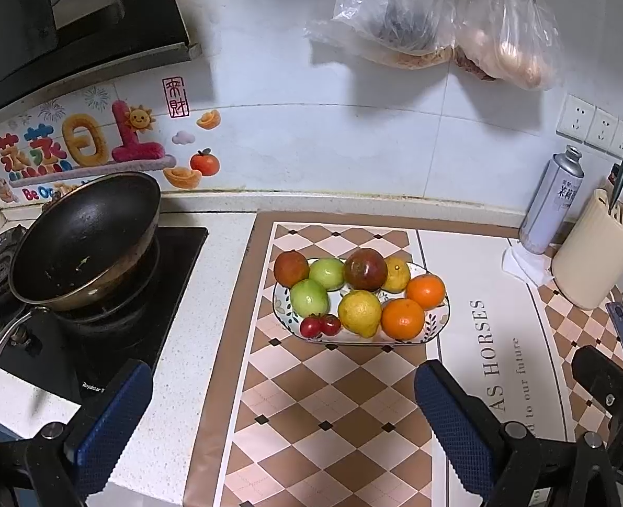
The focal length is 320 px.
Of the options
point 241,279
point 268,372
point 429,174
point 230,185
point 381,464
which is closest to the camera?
point 381,464

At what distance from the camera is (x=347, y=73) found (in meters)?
0.46

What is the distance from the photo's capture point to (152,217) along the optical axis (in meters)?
0.43

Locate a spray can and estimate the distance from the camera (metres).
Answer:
[550, 200], 0.505 metres

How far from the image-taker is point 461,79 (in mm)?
443

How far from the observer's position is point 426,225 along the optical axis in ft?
2.11

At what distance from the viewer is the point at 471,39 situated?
13.53 inches

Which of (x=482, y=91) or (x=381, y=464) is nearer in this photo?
(x=381, y=464)

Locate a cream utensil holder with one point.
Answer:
[596,261]

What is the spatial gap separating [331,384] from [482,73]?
0.52 meters

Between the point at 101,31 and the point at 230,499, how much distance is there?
0.67 m

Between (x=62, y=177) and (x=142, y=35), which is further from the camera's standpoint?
(x=62, y=177)

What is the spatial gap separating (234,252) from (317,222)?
0.18 meters

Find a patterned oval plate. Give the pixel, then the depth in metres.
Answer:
(437, 313), 0.473 metres

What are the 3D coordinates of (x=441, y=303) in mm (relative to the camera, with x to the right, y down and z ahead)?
(209, 77, 478)

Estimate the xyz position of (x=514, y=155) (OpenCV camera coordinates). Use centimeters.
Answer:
(41.1, -19.9, 53.1)

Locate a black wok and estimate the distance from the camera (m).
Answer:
[86, 242], 0.512 m

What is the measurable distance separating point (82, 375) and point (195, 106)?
50.3cm

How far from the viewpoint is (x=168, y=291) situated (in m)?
0.51

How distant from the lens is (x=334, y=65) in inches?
17.87

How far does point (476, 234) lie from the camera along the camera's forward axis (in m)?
0.63
